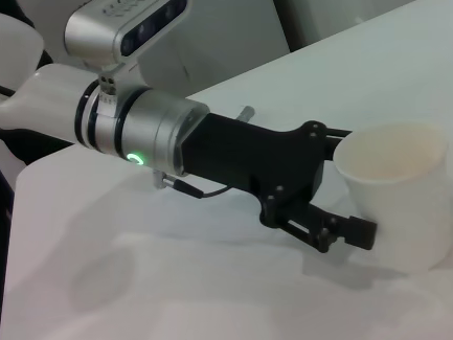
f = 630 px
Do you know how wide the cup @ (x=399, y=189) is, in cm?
6.5 centimeters

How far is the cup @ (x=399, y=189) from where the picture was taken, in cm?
38.3 centimeters

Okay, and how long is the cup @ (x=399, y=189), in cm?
9.7 centimeters

